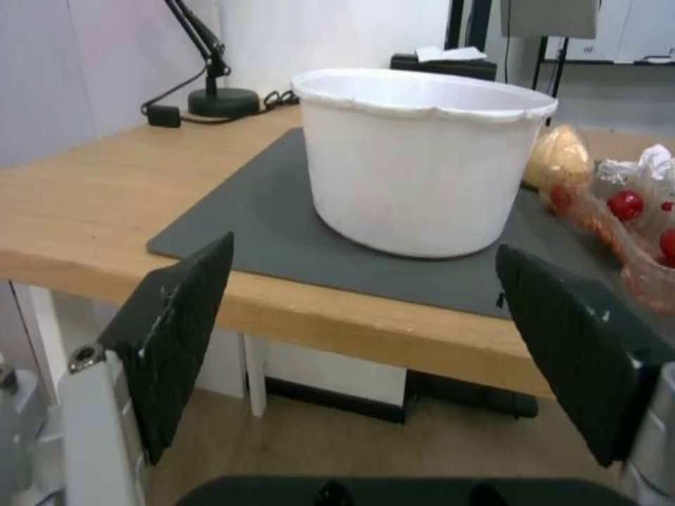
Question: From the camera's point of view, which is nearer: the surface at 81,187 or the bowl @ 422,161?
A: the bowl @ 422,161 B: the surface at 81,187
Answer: A

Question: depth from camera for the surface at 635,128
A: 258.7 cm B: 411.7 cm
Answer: A

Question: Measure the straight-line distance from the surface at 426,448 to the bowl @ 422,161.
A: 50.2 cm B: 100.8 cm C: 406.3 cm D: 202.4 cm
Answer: B

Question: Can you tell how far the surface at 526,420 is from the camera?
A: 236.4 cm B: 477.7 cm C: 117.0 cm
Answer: C

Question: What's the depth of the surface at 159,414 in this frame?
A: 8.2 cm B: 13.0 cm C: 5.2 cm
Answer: A

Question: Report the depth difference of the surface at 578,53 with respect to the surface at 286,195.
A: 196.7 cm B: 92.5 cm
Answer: A

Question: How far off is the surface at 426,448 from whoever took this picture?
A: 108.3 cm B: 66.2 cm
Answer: A

